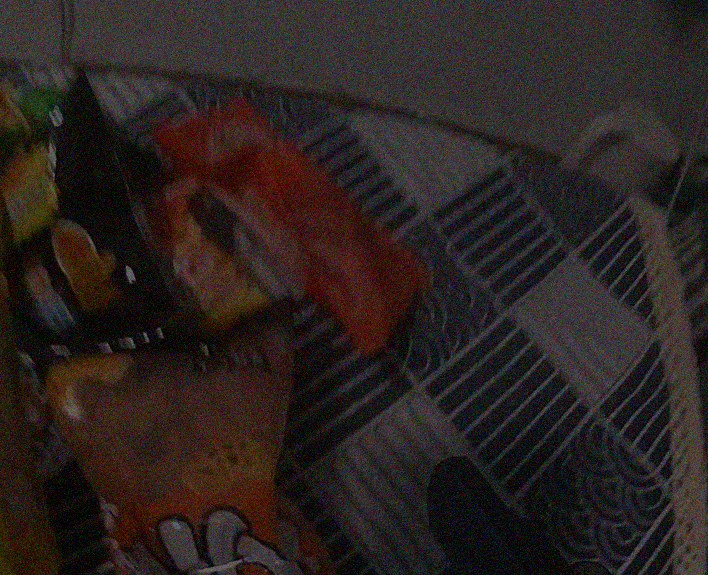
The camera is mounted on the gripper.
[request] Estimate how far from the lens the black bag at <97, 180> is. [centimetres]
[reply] It's roughly 18.0 cm from the lens.
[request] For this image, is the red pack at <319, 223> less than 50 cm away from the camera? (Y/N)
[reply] Y
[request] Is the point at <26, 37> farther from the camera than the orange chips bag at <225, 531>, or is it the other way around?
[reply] I think the point at <26, 37>.
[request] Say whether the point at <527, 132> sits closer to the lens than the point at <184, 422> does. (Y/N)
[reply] N
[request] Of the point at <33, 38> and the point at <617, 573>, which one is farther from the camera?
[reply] The point at <33, 38> is farther.
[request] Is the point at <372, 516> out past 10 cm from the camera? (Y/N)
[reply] Y
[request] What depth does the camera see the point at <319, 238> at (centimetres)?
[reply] I'd estimate 22.1 cm.
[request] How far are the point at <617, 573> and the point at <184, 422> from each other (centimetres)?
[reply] My estimate is 23.4 cm.
